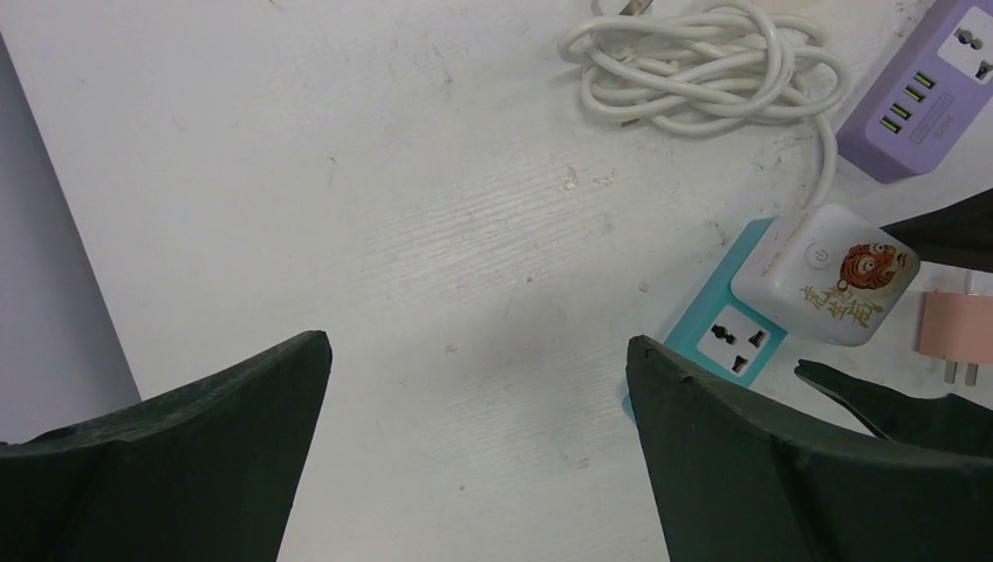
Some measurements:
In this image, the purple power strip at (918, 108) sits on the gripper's right.
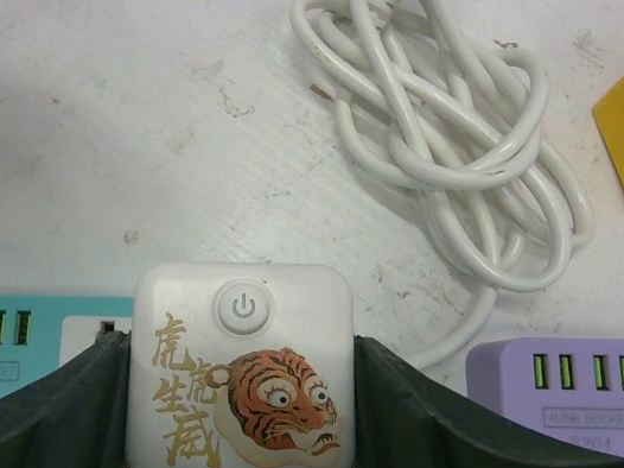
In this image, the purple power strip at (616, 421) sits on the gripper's right.
